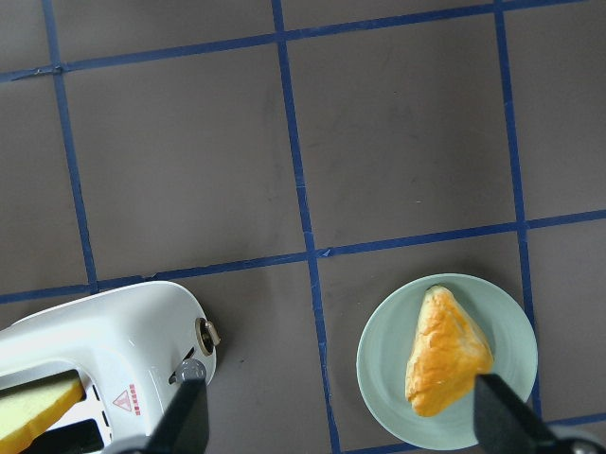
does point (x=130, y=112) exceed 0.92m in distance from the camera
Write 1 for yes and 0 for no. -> 0
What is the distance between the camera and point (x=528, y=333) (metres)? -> From the viewpoint of this photo, point (x=528, y=333) is 0.482m away.
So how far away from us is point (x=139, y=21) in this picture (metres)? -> The distance from the camera to point (x=139, y=21) is 0.467m.
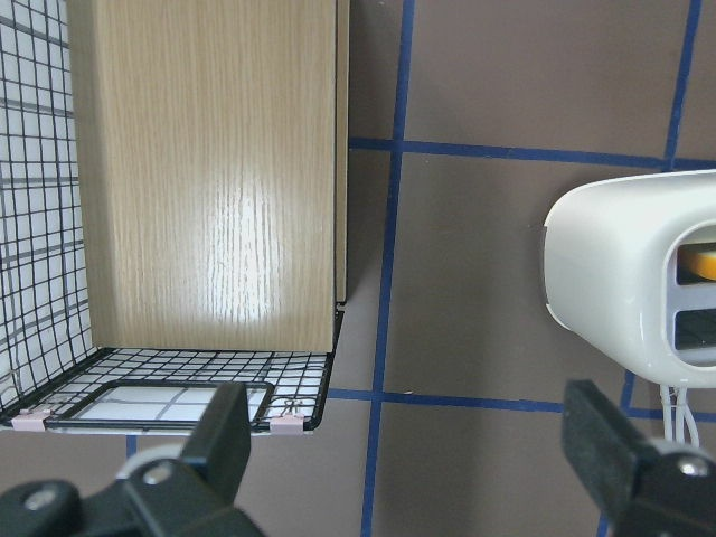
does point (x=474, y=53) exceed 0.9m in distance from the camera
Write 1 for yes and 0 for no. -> 0
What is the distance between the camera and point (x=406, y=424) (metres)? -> From the viewpoint of this photo, point (x=406, y=424) is 0.495m away.
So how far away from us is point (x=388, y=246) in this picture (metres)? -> The distance from the camera to point (x=388, y=246) is 0.474m.
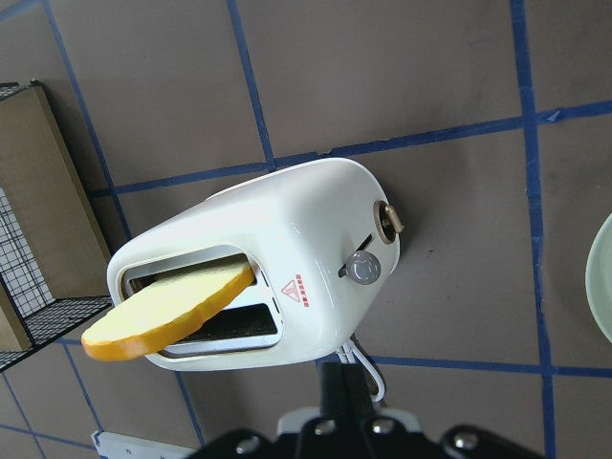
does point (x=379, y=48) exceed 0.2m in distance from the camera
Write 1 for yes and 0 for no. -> 1
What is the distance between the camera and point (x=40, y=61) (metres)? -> From the viewpoint of this photo, point (x=40, y=61) is 0.548m away.
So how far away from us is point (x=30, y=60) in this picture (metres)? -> The distance from the camera to point (x=30, y=60) is 0.555m.
